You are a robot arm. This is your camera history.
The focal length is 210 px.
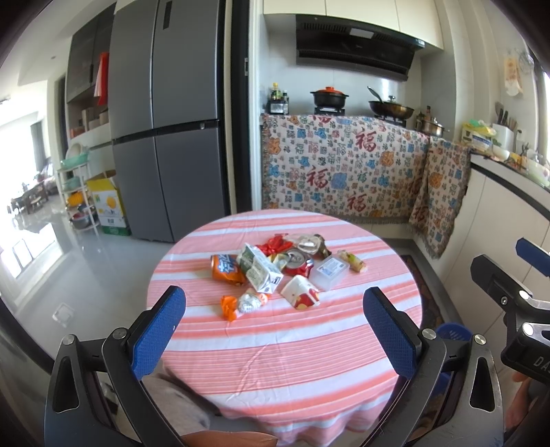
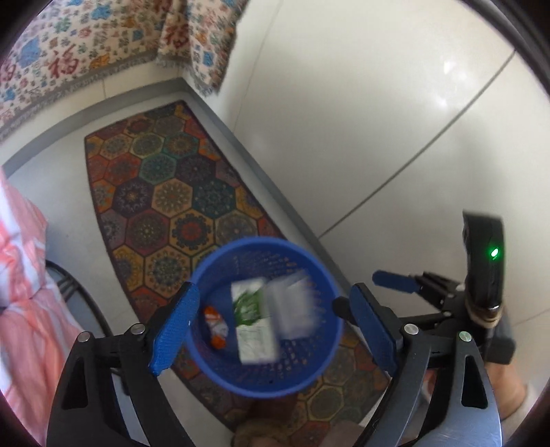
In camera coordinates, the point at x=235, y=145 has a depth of 69.1 cm.
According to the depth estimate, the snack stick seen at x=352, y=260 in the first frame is 49.5 cm from the camera.
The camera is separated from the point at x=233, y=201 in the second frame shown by 60.0 cm.
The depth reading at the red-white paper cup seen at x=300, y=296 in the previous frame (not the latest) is 41.7 cm.
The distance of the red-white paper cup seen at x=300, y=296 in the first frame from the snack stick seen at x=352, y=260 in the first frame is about 17.0 cm.
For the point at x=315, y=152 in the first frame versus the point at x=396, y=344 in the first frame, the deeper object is the point at x=315, y=152 in the first frame.
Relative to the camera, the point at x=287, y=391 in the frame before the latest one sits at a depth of 25.0 cm.
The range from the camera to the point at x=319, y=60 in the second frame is 30.5 cm.
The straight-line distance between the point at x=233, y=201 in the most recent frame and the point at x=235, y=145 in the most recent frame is 22.8 cm.
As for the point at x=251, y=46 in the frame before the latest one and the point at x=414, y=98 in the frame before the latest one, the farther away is the point at x=414, y=98 in the frame before the latest one.
